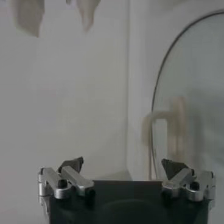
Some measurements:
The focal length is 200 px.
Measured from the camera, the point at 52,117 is 21.5 inches away.
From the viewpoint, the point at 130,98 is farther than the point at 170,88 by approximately 8.7 inches.
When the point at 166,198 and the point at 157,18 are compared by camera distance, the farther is the point at 157,18.
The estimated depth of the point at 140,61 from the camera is 16.8 inches.
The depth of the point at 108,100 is 21.9 inches.
